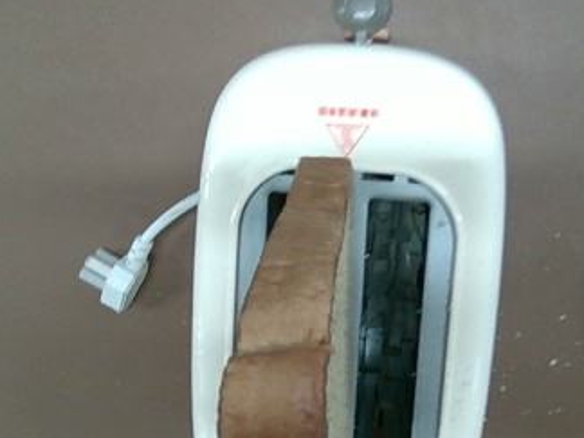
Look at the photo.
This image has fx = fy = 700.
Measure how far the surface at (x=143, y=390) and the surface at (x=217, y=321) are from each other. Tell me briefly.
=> About 21.3cm apart.
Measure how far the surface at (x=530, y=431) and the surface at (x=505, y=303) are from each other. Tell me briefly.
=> About 8.9cm apart.
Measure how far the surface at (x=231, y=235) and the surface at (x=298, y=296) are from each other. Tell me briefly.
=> About 15.0cm apart.
